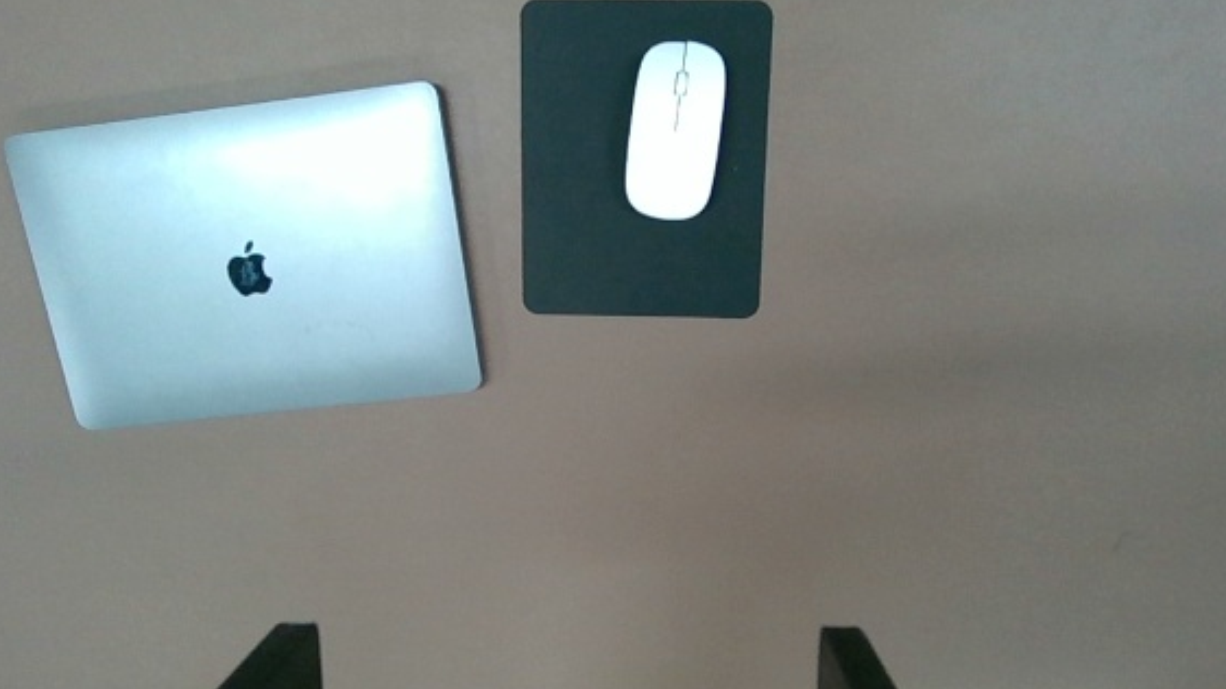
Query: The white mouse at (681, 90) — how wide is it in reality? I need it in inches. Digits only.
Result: 2.2
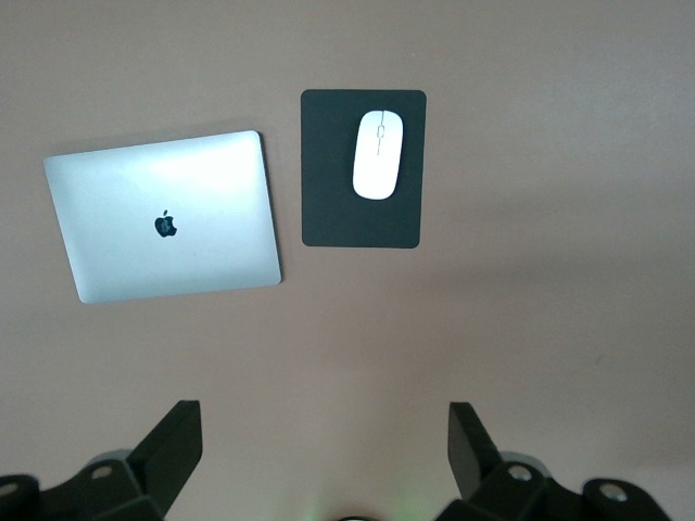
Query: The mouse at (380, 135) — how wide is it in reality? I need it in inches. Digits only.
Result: 2.3
